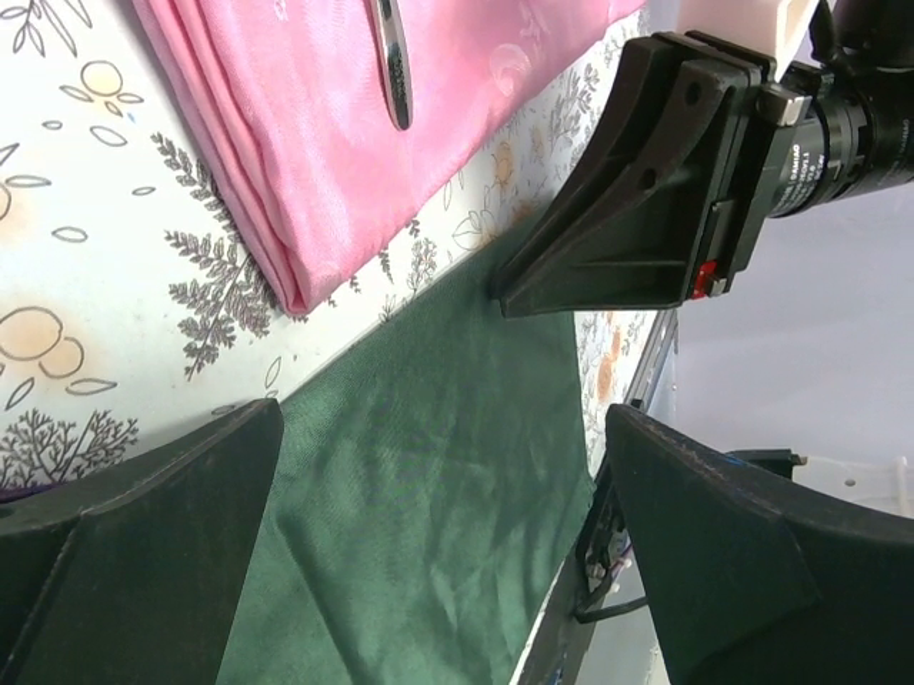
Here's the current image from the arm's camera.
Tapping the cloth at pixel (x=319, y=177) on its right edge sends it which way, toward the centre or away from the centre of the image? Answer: away from the centre
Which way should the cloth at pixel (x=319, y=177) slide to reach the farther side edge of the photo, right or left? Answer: right
